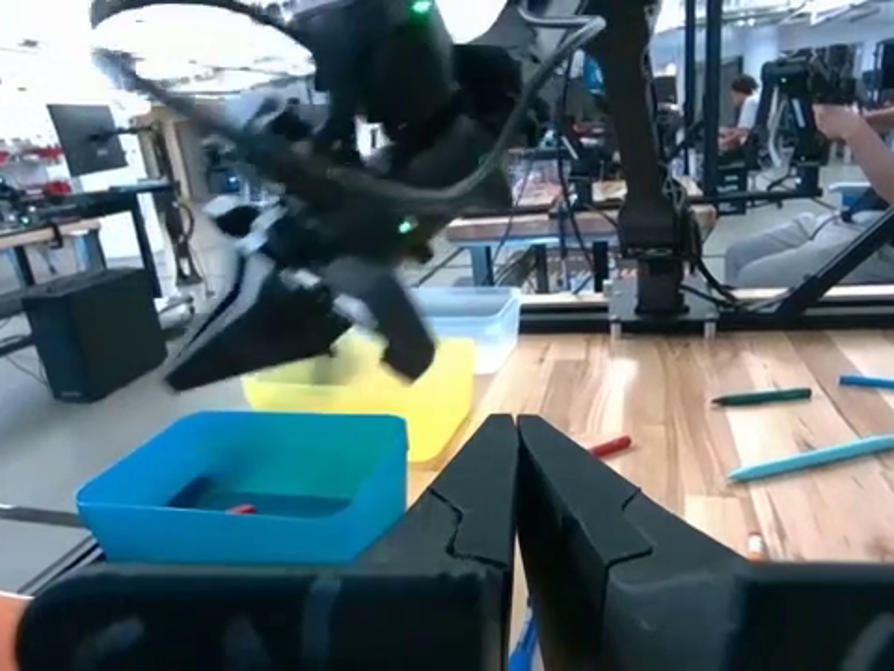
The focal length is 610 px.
[request] Lining up with the teal-blue bin at <250, 487> — what's the left/right and up/down move for the gripper? Give it in cm.
[reply] About 18.2 centimetres left and 21.3 centimetres down.
[request] i need the depth for the teal-blue bin at <250, 487>
Give it in cm.
[reply] Around 47.1 centimetres.
